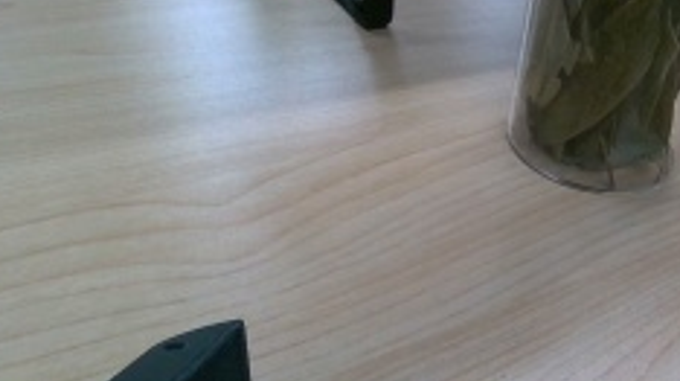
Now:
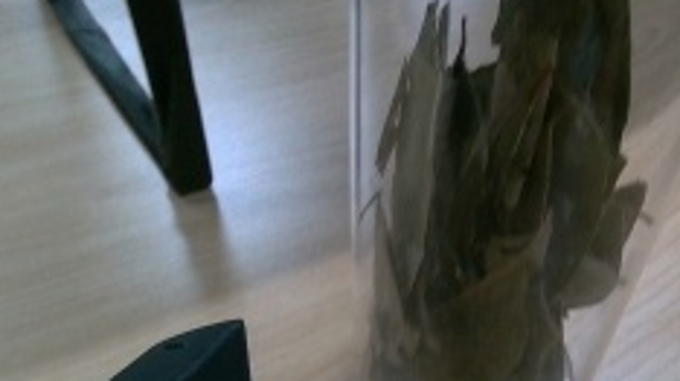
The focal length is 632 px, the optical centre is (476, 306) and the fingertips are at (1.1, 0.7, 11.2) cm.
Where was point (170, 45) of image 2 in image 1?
out of view
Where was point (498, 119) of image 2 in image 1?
out of view
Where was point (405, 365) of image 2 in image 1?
[560, 90]
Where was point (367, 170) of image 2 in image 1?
out of view
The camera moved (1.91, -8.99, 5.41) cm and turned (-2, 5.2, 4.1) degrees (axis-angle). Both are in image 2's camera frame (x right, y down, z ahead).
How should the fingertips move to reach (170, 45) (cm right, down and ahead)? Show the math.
In image 1: out of view, so can't triangulate
Depth ≈ 17.3 cm
Right of the camera = (x - centre x) × depth / focal length = (170 - 476) × 17.3 / 632 = -8.4 cm
Down from the camera = (y - centre y) × depth / focal length = (45 - 306) × 17.3 / 632 = -7.1 cm
From the fingertips = (right, down, depth) - fingertips = (-8.4, -7.1, 17.3) - (1.1, 0.7, 11.2) = (-9.5, -7.8, 6.1) cm
Between the fingers? no
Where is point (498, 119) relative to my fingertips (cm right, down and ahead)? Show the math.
In image 1: out of view, so can't triangulate
Depth ≈ 10.3 cm
Right of the camera = (x - centre x) × depth / focal length = (498 - 476) × 10.3 / 632 = 0.4 cm
Down from the camera = (y - centre y) × depth / focal length = (119 - 306) × 10.3 / 632 = -3.0 cm
From the fingertips = (right, down, depth) - fingertips = (0.4, -3.0, 10.3) - (1.1, 0.7, 11.2) = (-0.7, -3.7, -0.9) cm
Between the fingers? no
